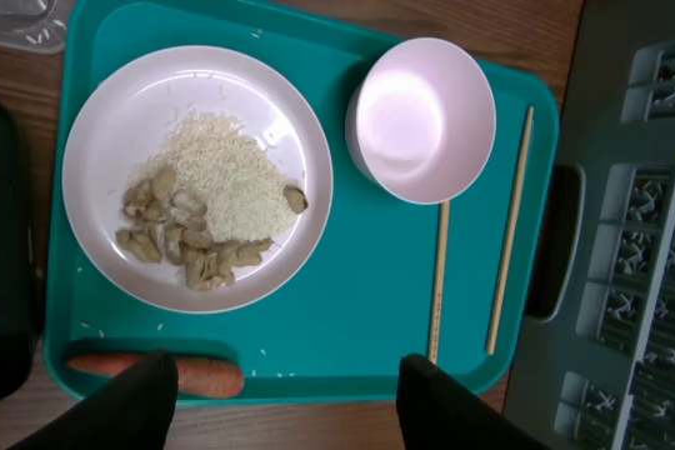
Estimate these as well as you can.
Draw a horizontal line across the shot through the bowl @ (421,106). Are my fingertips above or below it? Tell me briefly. In the shot, the fingertips are below the bowl @ (421,106).
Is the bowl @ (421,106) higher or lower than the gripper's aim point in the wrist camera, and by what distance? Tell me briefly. Moving 13 millimeters up aligns it.
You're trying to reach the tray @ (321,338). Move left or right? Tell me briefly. Right, judging by the image.
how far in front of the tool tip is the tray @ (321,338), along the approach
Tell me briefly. The tray @ (321,338): 200 millimeters.
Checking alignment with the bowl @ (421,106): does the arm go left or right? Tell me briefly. Right, I think.
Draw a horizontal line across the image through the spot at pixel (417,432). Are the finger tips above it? Yes.
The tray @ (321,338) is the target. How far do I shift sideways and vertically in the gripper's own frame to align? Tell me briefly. Move the gripper 29 millimeters right and 168 millimeters down.
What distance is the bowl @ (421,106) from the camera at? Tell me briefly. The depth is 339 millimeters.
